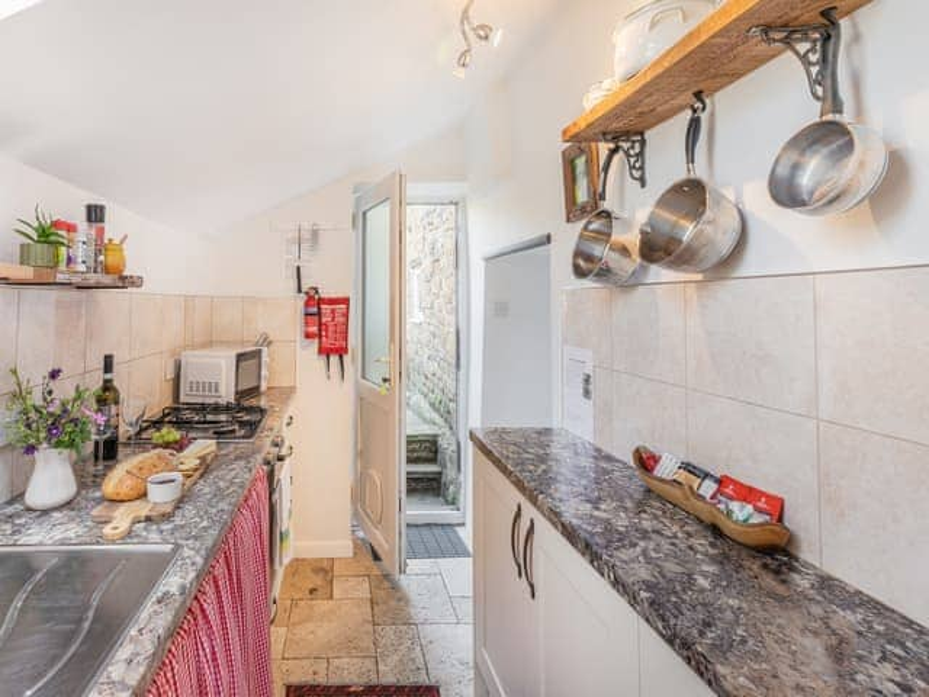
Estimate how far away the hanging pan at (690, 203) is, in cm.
118.1
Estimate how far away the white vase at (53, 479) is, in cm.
123.8
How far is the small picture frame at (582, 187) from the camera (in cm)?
188.2
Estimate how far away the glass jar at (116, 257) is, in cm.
150.8
